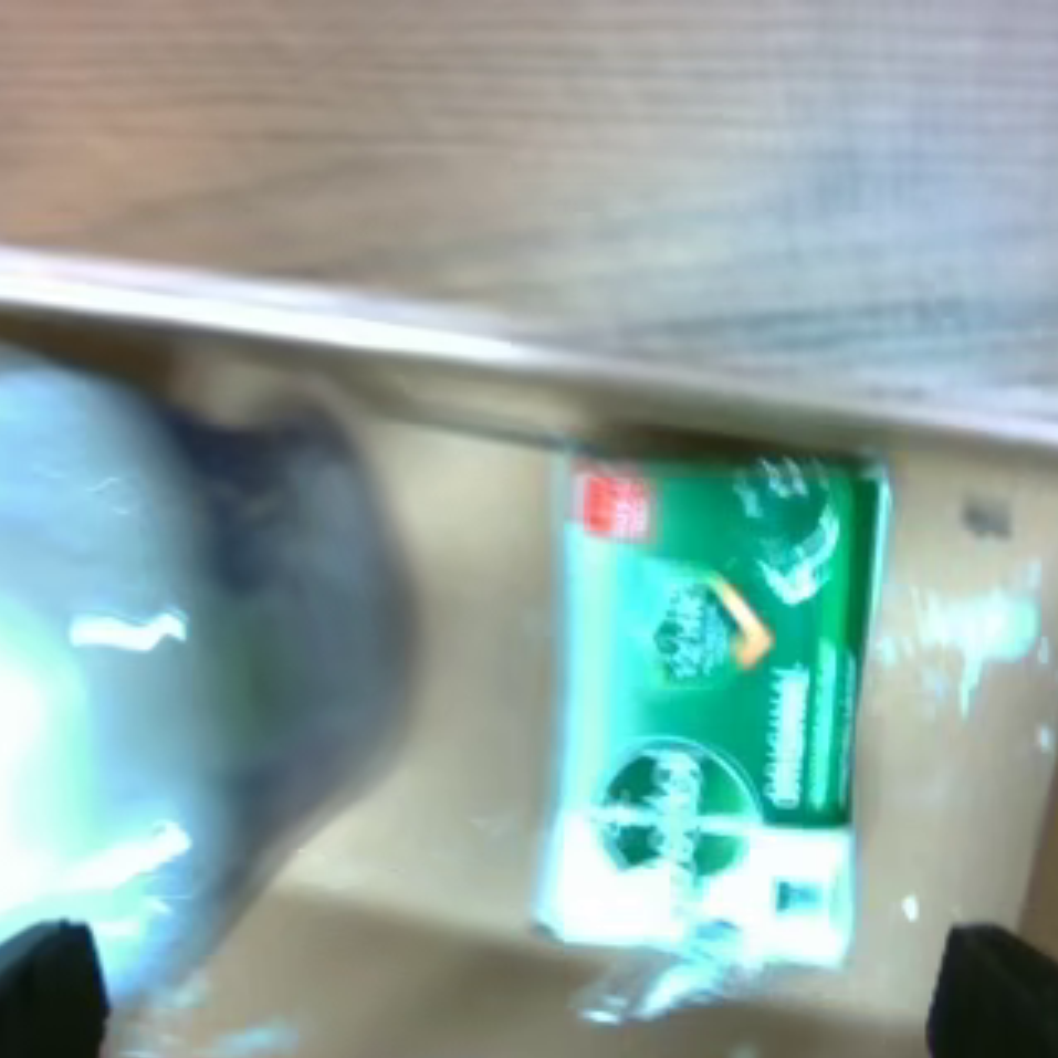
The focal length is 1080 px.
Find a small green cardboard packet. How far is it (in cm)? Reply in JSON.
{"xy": [721, 548], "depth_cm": 18.5}
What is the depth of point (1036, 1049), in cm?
7.5
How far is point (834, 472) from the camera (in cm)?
18.1
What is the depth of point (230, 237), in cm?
22.5
